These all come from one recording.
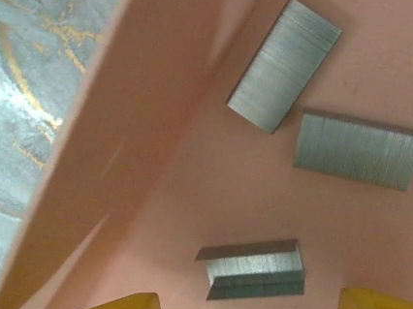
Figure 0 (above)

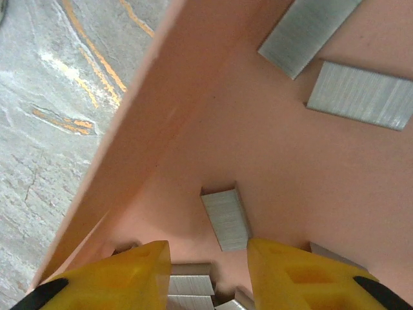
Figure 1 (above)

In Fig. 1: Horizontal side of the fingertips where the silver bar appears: right
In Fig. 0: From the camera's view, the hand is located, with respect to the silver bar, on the left.
